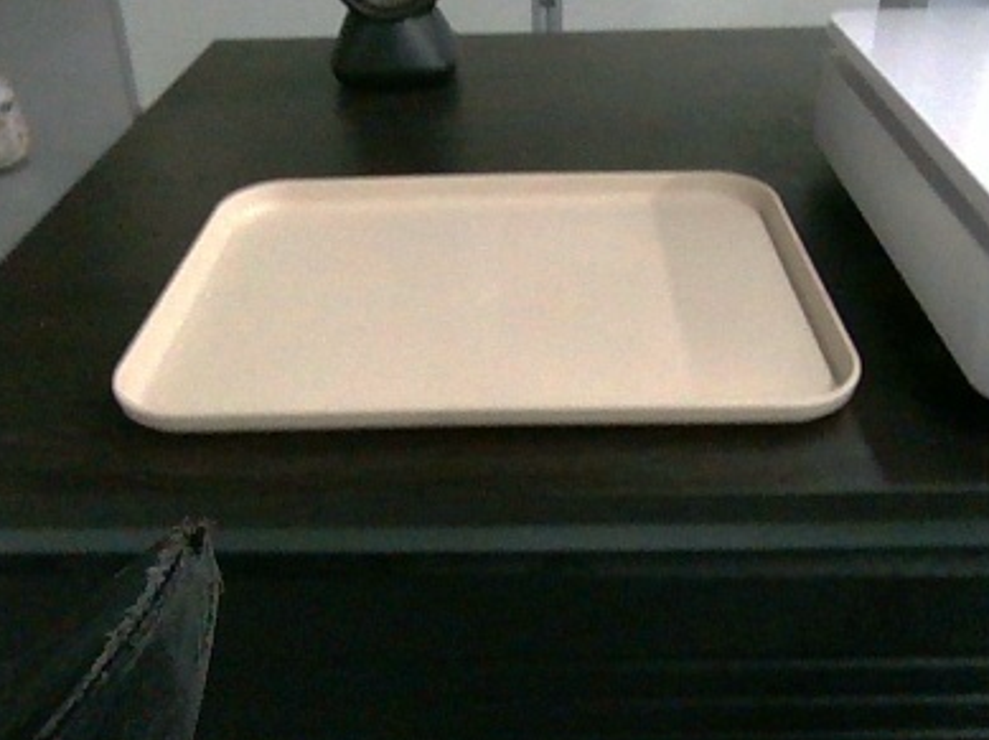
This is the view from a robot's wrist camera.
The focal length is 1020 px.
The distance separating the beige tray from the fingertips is thirty-nine centimetres.
